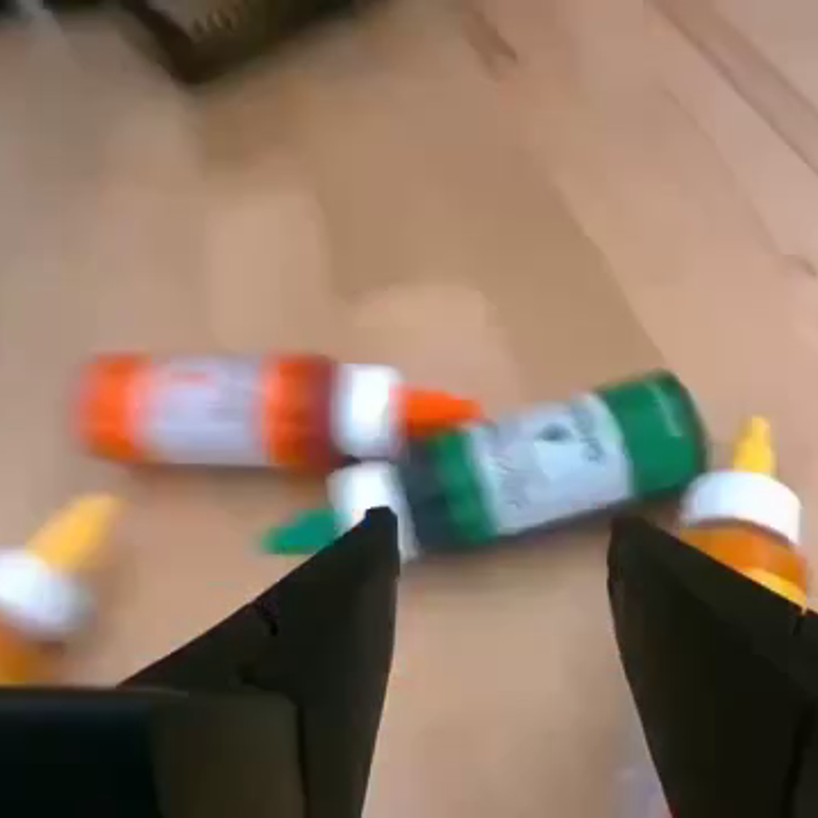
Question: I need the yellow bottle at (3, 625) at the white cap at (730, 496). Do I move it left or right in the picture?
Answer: right

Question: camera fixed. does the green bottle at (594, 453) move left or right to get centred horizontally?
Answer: left

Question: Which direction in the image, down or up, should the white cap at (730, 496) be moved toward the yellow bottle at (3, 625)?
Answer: down

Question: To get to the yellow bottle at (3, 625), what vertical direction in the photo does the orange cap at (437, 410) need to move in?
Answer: down

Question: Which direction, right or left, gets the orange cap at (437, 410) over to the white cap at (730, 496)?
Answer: right

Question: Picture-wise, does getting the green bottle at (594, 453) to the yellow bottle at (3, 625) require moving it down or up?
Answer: down

